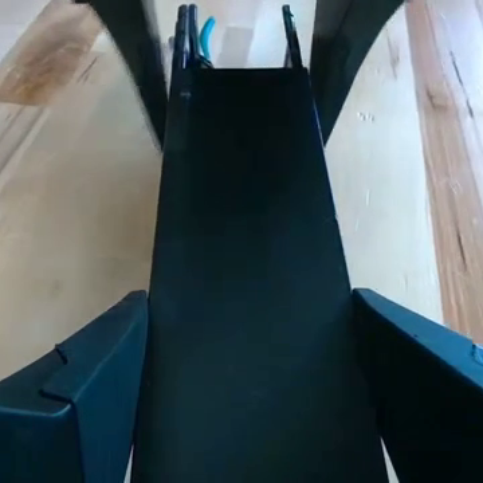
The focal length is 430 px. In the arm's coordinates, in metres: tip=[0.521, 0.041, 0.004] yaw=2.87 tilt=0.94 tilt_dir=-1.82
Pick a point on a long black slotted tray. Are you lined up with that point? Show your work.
Long black slotted tray: at (246, 269)
Spot straight below the gripper: (265, 314)
Error right in the picture ≈ -0.005 m
Error up in the picture ≈ 0.006 m
Picture right, in the arm's axes = (cos(yaw), sin(yaw)) = (cos(2.87), sin(2.87)) = (-0.963, 0.268)
Picture up, in the arm's axes = (-sin(yaw), cos(yaw)) = (-0.268, -0.963)
Move = error right × picture right + error up × picture up = -0.005 × (-0.963, 0.268) + 0.006 × (-0.268, -0.963) = (0.003, -0.007) m
New position = tip + move = (0.521, 0.041) + (0.003, -0.007) = (0.524, 0.034) m
Distance to move = √(0.003² + (-0.007)²) = 0.008 m
Lined up (within 0.02 m)? 0.008 < 0.02, so yes
